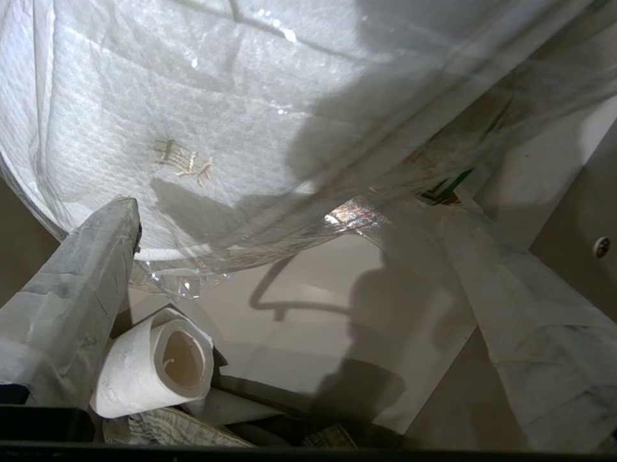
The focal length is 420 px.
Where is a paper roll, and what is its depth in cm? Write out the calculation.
Location: (159, 369)
Edges: (139, 322), (158, 408)
Apparent span = sqrt((158 - 139)^2 + (408 - 322)^2) = 88 px
Physical span ≈ 6.5 cm
Distance = focal length * physical span / apparent span = 420 * 6.5 / 88 = 31.0 cm
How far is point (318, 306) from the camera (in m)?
0.27
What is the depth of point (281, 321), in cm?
28.9
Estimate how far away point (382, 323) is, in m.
0.26
